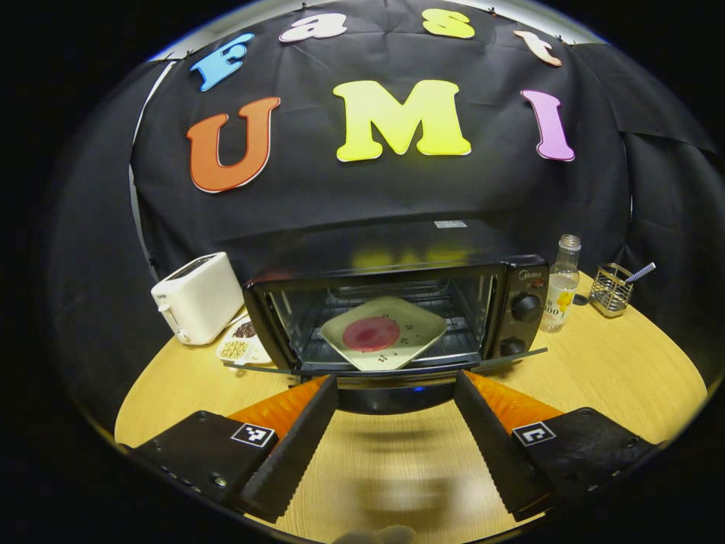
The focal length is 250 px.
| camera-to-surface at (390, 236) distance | 32.8 centimeters. |
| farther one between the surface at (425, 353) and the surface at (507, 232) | The surface at (507, 232). |
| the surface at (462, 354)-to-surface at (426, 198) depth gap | 27.5 centimeters. |
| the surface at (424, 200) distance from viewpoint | 54.5 centimeters. |
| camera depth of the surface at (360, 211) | 56.5 centimeters. |
